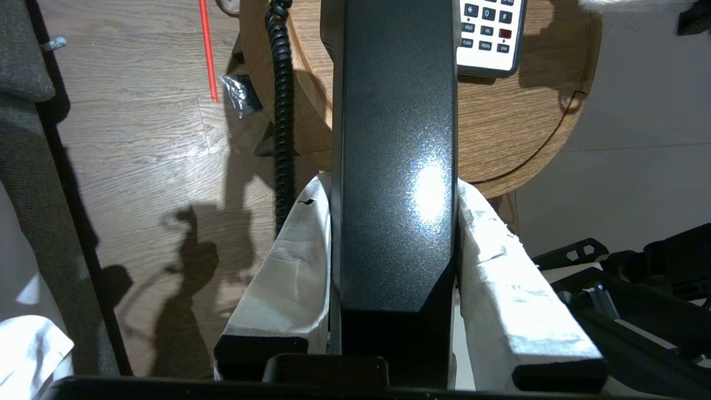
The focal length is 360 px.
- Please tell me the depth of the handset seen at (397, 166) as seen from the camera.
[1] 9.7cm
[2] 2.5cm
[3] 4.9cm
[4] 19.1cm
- 1
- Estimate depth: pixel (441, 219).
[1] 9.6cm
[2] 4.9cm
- 1
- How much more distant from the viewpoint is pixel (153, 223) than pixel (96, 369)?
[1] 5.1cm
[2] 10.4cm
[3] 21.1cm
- 3
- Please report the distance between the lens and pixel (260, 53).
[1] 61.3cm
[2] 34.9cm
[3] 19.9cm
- 2
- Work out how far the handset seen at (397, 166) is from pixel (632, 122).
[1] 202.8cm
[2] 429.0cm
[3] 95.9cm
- 3
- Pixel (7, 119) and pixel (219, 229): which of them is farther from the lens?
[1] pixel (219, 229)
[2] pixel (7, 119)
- 1
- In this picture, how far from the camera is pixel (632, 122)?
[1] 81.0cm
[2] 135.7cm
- 1
